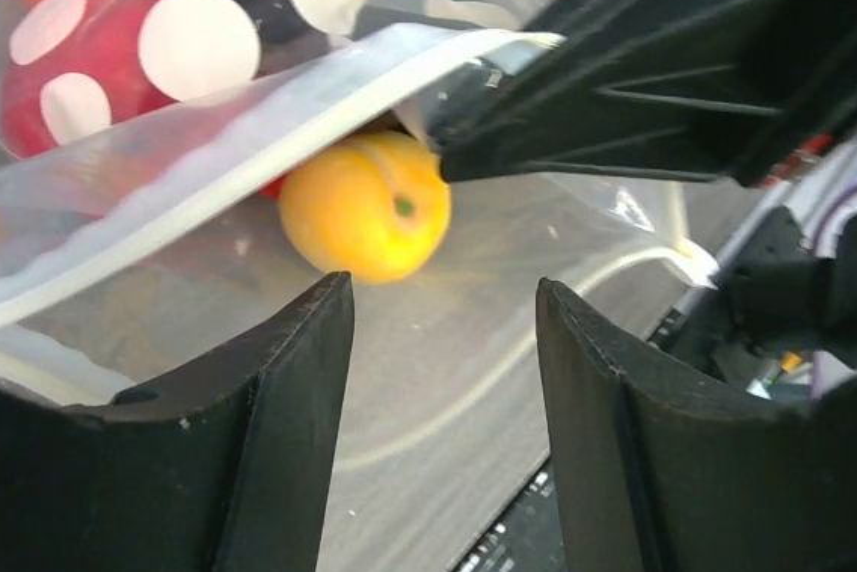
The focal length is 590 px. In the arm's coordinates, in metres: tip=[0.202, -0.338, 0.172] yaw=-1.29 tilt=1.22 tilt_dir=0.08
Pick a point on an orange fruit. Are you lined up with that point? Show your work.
Orange fruit: at (365, 210)
Where the gripper would land if it went straight down: (285, 337)
Error right in the image ~ 0.000 m
Error up in the image ~ 0.036 m
Image right, in the arm's axes = (cos(yaw), sin(yaw)) = (cos(-1.29), sin(-1.29)) = (0.277, -0.961)
Image up, in the arm's axes = (-sin(yaw), cos(yaw)) = (0.961, 0.277)
Move = error right * image right + error up * image up = 0.000 * (0.277, -0.961) + 0.036 * (0.961, 0.277) = (0.035, 0.010) m
Goal = tip + move = (0.202, -0.338) + (0.035, 0.010) = (0.237, -0.328) m
Distance to move = sqrt(0.035**2 + 0.010**2) = 0.036 m
Lined up (within 0.02 m)? 0.036 >= 0.02, so no
